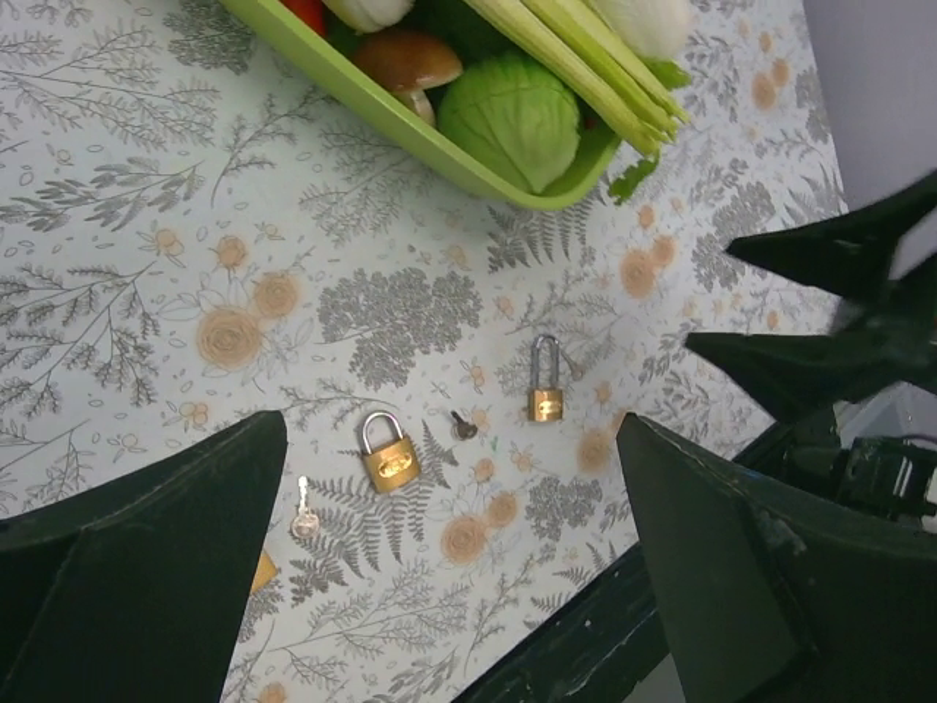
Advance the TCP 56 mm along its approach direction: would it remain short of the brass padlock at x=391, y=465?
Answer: yes
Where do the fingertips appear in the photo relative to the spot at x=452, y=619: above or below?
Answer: The fingertips appear above the spot at x=452, y=619 in the photo.
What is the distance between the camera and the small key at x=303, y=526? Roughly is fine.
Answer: 397 mm or so.
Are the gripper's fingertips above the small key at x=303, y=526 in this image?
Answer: Yes.
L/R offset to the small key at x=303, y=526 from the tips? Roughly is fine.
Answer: Looks like 105 mm to the left.
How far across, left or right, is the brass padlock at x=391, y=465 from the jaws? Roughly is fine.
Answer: 47 mm to the left, more or less.
